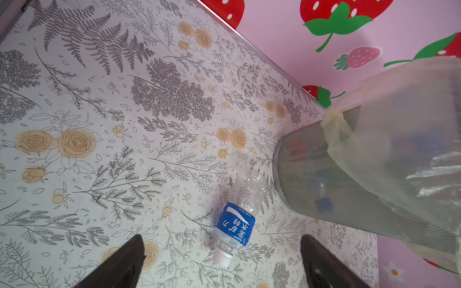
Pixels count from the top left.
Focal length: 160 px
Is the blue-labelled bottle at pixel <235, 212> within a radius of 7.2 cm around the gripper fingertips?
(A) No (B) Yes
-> (A) No
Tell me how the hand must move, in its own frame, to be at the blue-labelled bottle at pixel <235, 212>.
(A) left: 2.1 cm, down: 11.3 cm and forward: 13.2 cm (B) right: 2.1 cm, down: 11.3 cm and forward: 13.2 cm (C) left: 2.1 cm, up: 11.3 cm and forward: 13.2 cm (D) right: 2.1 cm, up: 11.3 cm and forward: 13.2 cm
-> (B) right: 2.1 cm, down: 11.3 cm and forward: 13.2 cm
